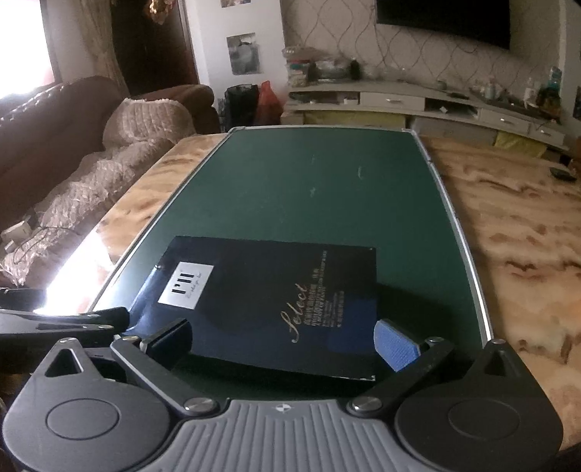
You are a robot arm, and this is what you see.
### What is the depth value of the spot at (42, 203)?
~86.6cm

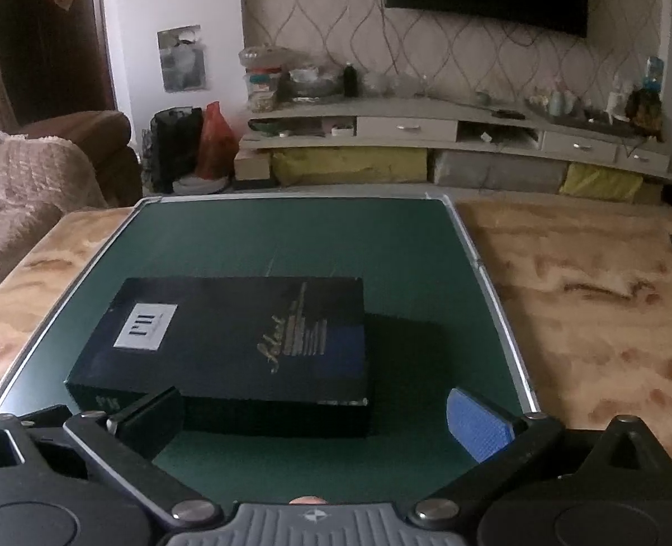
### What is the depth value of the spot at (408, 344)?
~40.7cm

